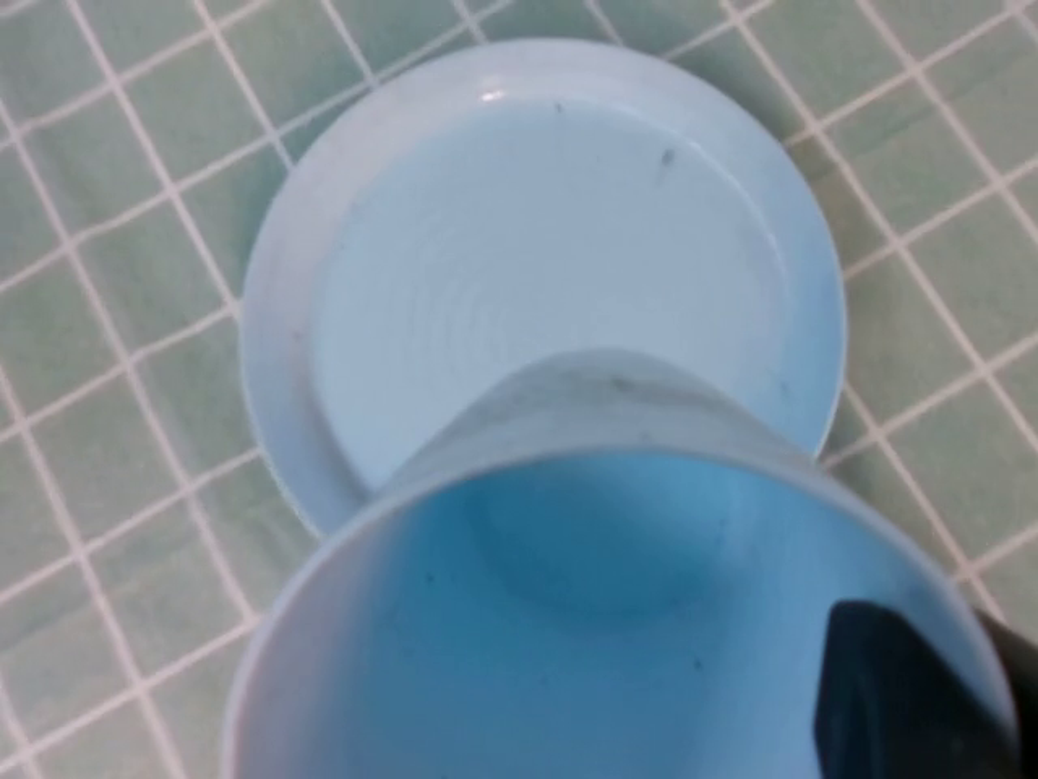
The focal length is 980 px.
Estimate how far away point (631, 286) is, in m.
0.333
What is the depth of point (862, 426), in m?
0.326
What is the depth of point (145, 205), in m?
0.352
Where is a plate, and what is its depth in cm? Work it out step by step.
Position in the image: (527, 202)
Edge pixels: (242, 316), (823, 220)
Size in pixels = sqrt((823 - 242)^2 + (316 - 220)^2) = 589 px
True size ≈ 19.7 cm
Distance from the camera = focal length * true size / size in pixels = 980 * 19.7 / 589 = 32.8 cm
